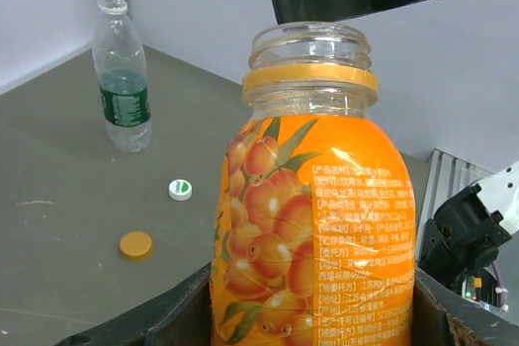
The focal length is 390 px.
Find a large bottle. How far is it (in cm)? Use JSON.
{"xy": [117, 47], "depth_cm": 47.4}
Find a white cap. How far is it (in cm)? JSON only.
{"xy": [180, 189], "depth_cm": 56.5}
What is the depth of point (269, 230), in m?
0.092
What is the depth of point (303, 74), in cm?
10.0
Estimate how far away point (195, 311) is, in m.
0.105
